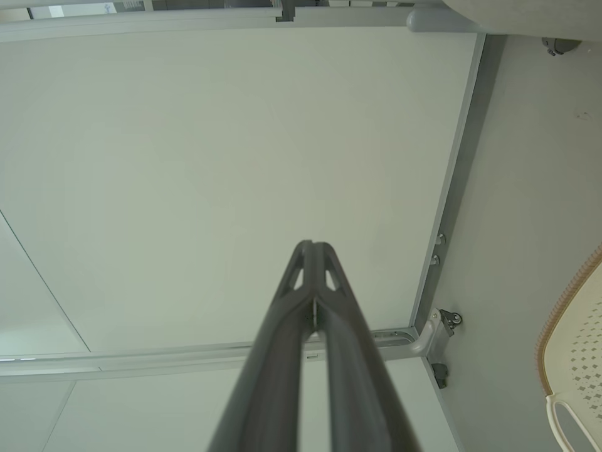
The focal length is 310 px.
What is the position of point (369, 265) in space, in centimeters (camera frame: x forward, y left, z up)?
(95.1, -21.0, -12.2)

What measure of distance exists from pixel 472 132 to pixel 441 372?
760 millimetres

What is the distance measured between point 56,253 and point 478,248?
1142 millimetres

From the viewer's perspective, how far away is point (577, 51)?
48.3 cm

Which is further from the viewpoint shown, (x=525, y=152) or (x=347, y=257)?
(x=347, y=257)

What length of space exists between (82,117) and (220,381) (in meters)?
0.812

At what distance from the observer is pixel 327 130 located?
2.369 feet

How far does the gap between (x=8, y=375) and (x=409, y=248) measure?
54.20 inches

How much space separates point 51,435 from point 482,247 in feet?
4.238

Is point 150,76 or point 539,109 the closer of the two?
point 539,109

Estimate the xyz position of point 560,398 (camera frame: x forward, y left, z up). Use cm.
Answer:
(40.2, -35.3, -23.5)

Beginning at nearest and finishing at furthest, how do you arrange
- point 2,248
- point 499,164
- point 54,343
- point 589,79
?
point 589,79
point 499,164
point 2,248
point 54,343

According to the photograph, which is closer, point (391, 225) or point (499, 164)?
point (499, 164)

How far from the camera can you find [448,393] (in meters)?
1.009

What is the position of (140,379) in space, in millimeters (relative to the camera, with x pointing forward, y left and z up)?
(978, 514, -491)

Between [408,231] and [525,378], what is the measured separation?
43.4 cm

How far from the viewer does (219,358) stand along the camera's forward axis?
1041 millimetres

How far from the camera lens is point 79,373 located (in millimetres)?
1000

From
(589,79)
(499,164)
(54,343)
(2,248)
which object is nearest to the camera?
(589,79)

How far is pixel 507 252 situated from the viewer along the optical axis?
0.692 metres

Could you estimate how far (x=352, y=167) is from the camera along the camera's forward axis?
776 millimetres

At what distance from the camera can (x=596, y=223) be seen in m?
0.479

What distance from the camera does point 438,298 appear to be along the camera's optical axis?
3.398 ft
